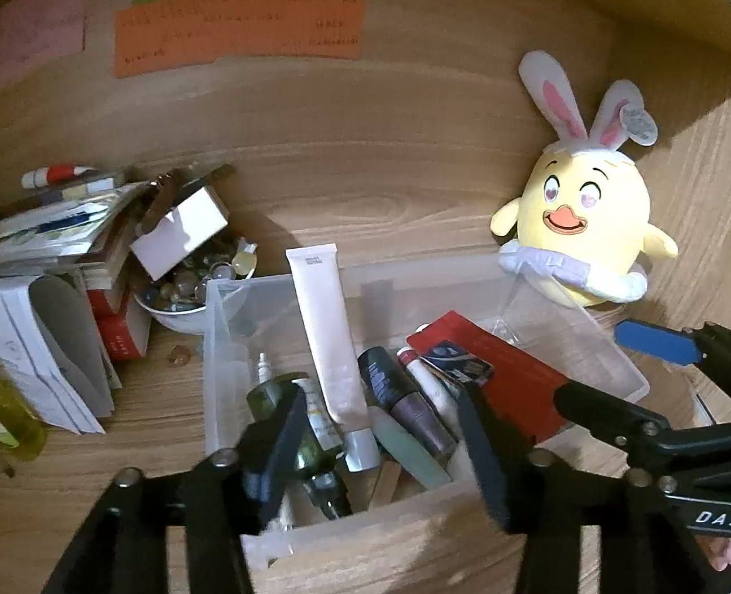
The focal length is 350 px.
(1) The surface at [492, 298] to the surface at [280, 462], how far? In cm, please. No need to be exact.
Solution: Straight line: 26 cm.
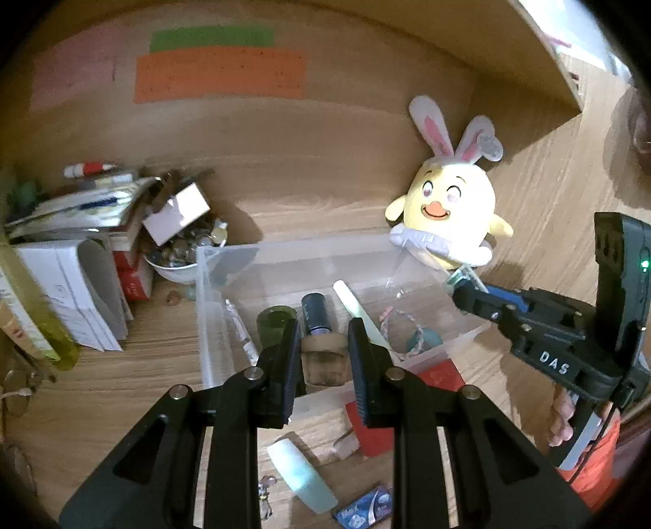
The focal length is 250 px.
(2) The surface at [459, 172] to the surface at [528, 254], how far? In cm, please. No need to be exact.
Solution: Straight line: 18 cm.
